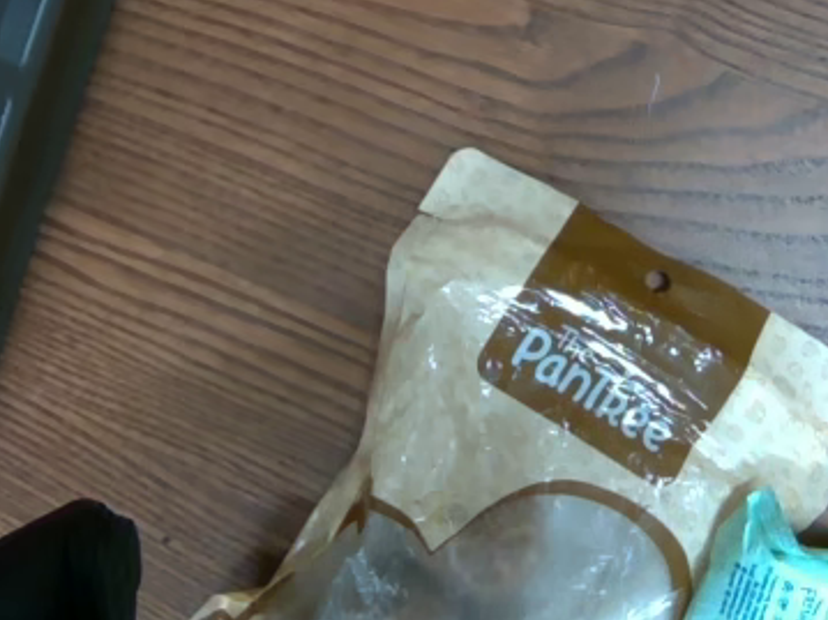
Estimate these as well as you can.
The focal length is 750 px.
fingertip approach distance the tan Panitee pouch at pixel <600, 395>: 0.114 metres
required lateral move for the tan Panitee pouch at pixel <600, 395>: right
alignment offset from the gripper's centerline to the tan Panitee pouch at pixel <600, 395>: right 0.036 metres, down 0.056 metres
